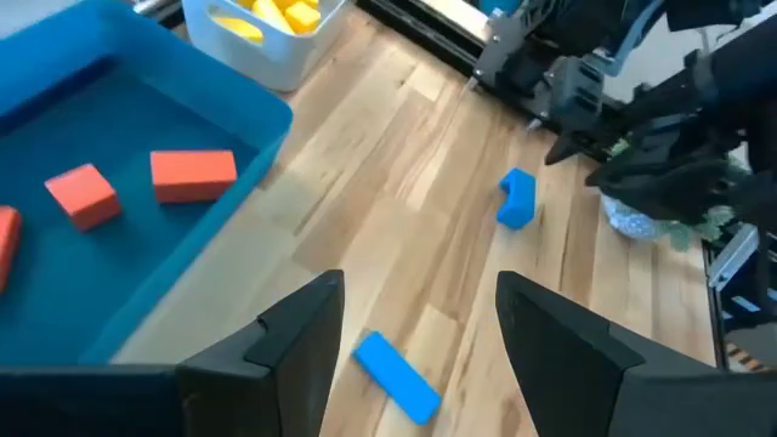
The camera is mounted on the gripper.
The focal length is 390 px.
Operator: What is the separation between the fingertips and the blue bar at <395, 375>?
Robot: 22.3 cm.
